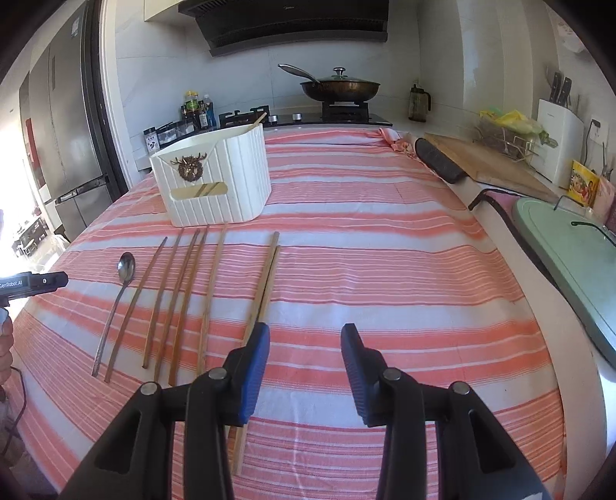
In terms of distance from the camera, does the point at column 198, row 169 exceed the point at column 147, row 310? True or false?
Answer:
true
In terms of distance from the camera, does the point at column 380, row 172 exceed the point at column 252, row 302? True or false?
Answer:
true
In terms of distance from the camera, does the point at column 198, row 276 exceed the point at column 239, row 345? True or false?
Answer:
true
